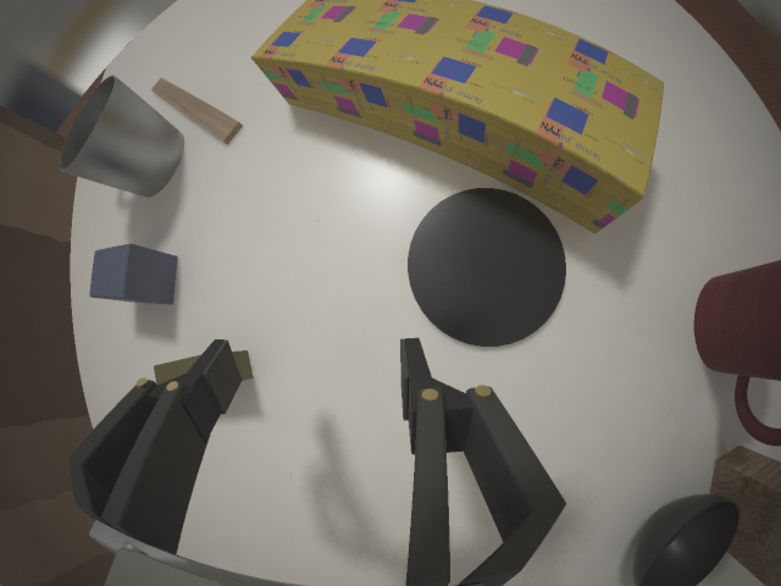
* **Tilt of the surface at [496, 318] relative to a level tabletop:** 0°
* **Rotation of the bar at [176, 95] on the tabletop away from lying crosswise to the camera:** 39°
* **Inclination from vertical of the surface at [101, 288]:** 90°
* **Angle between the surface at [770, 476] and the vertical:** 0°
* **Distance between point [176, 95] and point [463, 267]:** 0.345m
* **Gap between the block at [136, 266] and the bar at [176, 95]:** 0.100m
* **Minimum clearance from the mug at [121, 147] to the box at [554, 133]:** 0.111m
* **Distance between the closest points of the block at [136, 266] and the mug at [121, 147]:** 0.058m
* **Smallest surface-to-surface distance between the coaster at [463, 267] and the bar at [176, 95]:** 0.175m
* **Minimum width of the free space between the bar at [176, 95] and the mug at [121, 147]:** 0.016m
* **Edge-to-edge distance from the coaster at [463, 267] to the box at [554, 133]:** 0.004m
